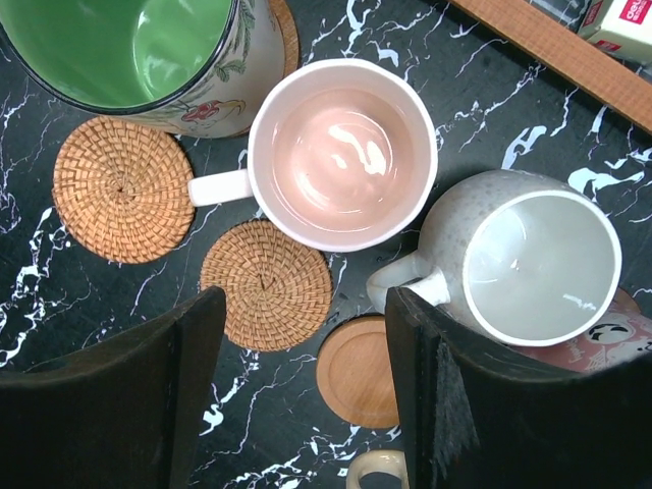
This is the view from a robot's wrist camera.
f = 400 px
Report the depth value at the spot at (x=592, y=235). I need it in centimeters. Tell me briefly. 19.9cm, roughly.
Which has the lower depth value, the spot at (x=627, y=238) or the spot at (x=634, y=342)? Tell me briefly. The spot at (x=634, y=342) is nearer the lens.
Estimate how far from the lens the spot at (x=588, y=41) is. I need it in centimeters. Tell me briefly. Depth: 23.3cm.
